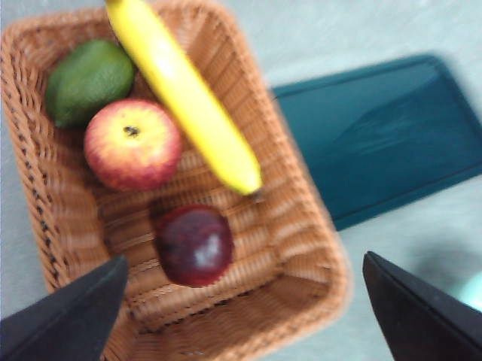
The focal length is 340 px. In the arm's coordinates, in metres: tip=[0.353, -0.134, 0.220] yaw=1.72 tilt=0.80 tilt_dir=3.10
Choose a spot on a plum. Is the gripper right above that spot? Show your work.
Plum: at (193, 245)
Spot straight below the gripper: (208, 302)
Gap right in the image: about -0.016 m
Gap up in the image: about 0.032 m
Image right, in the arm's axes = (cos(yaw), sin(yaw)) = (cos(1.72), sin(1.72)) = (-0.149, 0.989)
Image up, in the arm's axes = (-sin(yaw), cos(yaw)) = (-0.989, -0.149)
Move = gap right * image right + gap up * image up = -0.016 * (-0.149, 0.989) + 0.032 * (-0.989, -0.149) = (-0.029, -0.021) m
New position = tip + move = (0.353, -0.134) + (-0.029, -0.021) = (0.324, -0.155) m
Distance to move = sqrt((-0.029)^2 + (-0.021)^2) = 0.036 m
Lined up (within 0.02 m)? 0.036 >= 0.02, so no
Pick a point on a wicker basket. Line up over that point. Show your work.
Wicker basket: at (45, 189)
Spot straight below the gripper: (208, 302)
Gap right in the image: about -0.118 m
Gap up in the image: about 0.068 m
Image right, in the arm's axes = (cos(yaw), sin(yaw)) = (cos(1.72), sin(1.72)) = (-0.149, 0.989)
Image up, in the arm's axes = (-sin(yaw), cos(yaw)) = (-0.989, -0.149)
Move = gap right * image right + gap up * image up = -0.118 * (-0.149, 0.989) + 0.068 * (-0.989, -0.149) = (-0.050, -0.127) m
New position = tip + move = (0.353, -0.134) + (-0.050, -0.127) = (0.303, -0.261) m
Distance to move = sqrt((-0.050)^2 + (-0.127)^2) = 0.136 m
Lined up before moving (within 0.02 m)? 0.136 >= 0.02, so no
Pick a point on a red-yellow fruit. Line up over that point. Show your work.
Red-yellow fruit: at (133, 145)
Spot straight below the gripper: (208, 302)
Gap right in the image: about -0.062 m
Gap up in the image: about 0.097 m
Image right, in the arm's axes = (cos(yaw), sin(yaw)) = (cos(1.72), sin(1.72)) = (-0.149, 0.989)
Image up, in the arm's axes = (-sin(yaw), cos(yaw)) = (-0.989, -0.149)
Move = gap right * image right + gap up * image up = -0.062 * (-0.149, 0.989) + 0.097 * (-0.989, -0.149) = (-0.087, -0.076) m
New position = tip + move = (0.353, -0.134) + (-0.087, -0.076) = (0.266, -0.210) m
Distance to move = sqrt((-0.087)^2 + (-0.076)^2) = 0.116 m
Lined up before moving (within 0.02 m)? 0.116 >= 0.02, so no
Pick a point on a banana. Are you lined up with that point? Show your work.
Banana: at (184, 98)
Spot straight below the gripper: (208, 302)
Gap right in the image: about -0.030 m
Gap up in the image: about 0.155 m
Image right, in the arm's axes = (cos(yaw), sin(yaw)) = (cos(1.72), sin(1.72)) = (-0.149, 0.989)
Image up, in the arm's axes = (-sin(yaw), cos(yaw)) = (-0.989, -0.149)
Move = gap right * image right + gap up * image up = -0.030 * (-0.149, 0.989) + 0.155 * (-0.989, -0.149) = (-0.149, -0.053) m
New position = tip + move = (0.353, -0.134) + (-0.149, -0.053) = (0.204, -0.187) m
Distance to move = sqrt((-0.149)^2 + (-0.053)^2) = 0.158 m
Lined up (within 0.02 m)? 0.158 >= 0.02, so no
